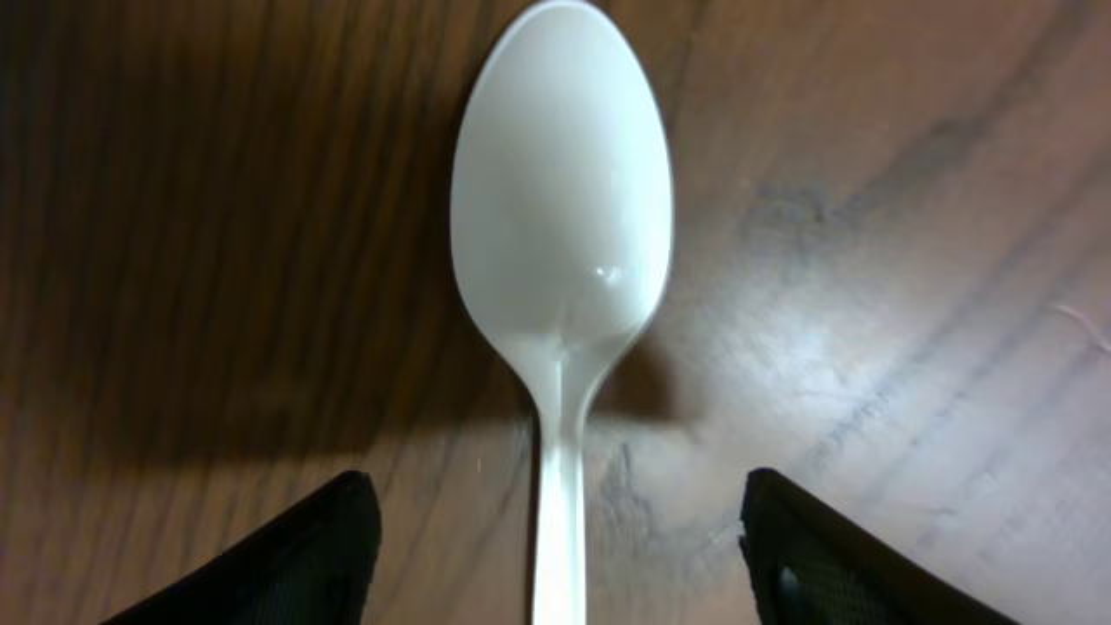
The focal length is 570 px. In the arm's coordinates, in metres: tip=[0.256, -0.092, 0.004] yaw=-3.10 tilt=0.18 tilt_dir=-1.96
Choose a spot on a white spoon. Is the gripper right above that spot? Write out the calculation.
White spoon: pixel (561, 179)
Spot straight below the gripper: (542, 457)
Error right in the image ≈ 0.002 m
Error up in the image ≈ 0.055 m
Image right, in the arm's axes = (cos(yaw), sin(yaw)) = (cos(-3.10), sin(-3.10)) = (-0.999, -0.042)
Image up, in the arm's axes = (-sin(yaw), cos(yaw)) = (0.042, -0.999)
Move = error right · image right + error up · image up = 0.002 · (-0.999, -0.042) + 0.055 · (0.042, -0.999) = (0.000, -0.055) m
Goal = tip + move = (0.256, -0.092) + (0.000, -0.055) = (0.256, -0.147) m
Distance to move = √(0.000² + (-0.055)²) = 0.055 m
Lined up (within 0.02 m)? 0.055 ≥ 0.02, so no
